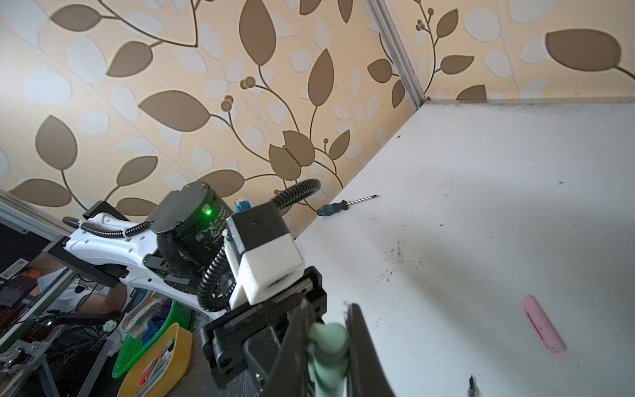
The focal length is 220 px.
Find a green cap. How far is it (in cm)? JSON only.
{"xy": [328, 343], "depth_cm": 7.0}
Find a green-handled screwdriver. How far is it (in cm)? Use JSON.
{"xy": [338, 206], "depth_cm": 67.2}
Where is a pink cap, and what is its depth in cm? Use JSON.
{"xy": [542, 324], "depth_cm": 27.5}
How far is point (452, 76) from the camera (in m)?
0.66
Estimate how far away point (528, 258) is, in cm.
32.7
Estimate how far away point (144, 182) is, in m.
0.60
